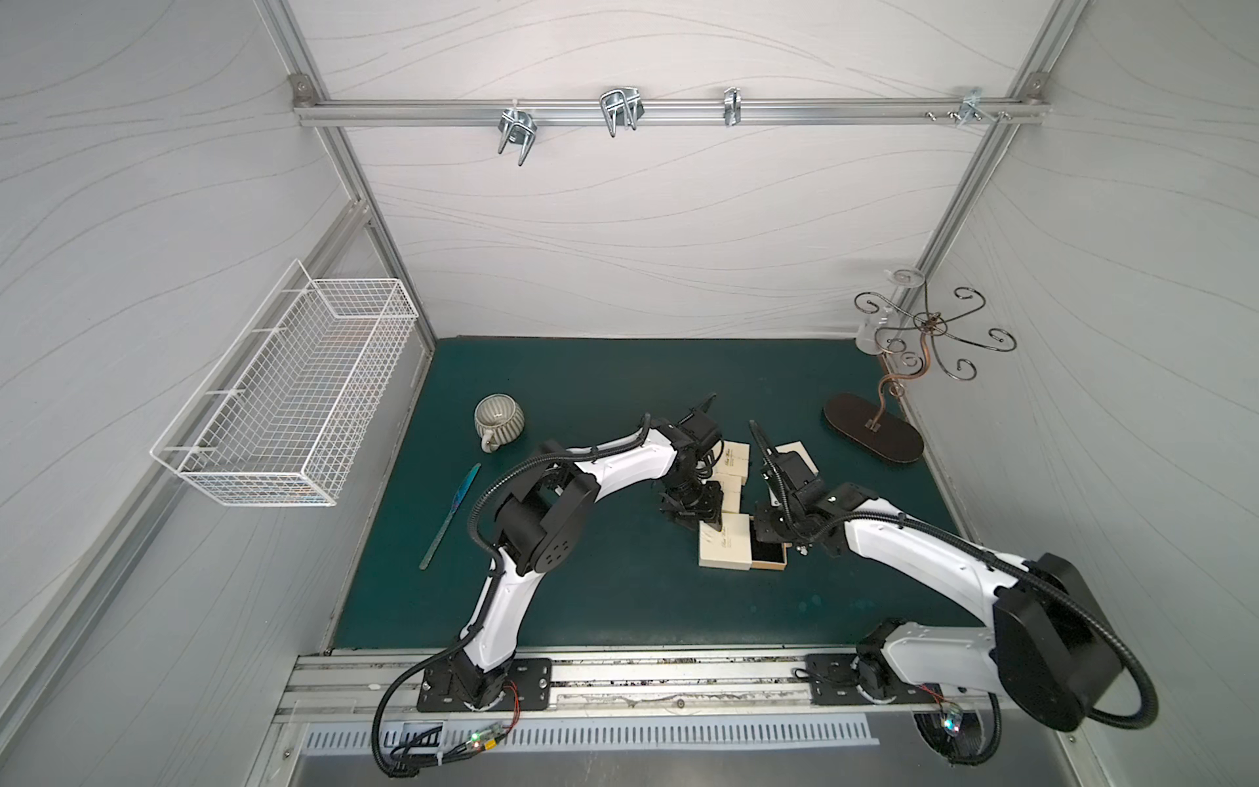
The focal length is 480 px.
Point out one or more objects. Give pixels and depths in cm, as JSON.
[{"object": "metal jewelry tree stand", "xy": [913, 328], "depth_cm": 82.4}, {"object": "grey ribbed ceramic mug", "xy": [499, 416], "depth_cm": 107.4}]
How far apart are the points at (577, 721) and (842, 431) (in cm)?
74.8
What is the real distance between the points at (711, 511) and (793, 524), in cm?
16.6
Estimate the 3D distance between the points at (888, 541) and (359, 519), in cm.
92.5
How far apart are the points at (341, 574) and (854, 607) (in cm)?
90.7
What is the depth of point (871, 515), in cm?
58.7
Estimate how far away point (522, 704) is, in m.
0.728
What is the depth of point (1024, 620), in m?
0.420
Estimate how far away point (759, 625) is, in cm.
81.8
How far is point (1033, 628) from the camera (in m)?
0.419
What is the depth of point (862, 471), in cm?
100.0
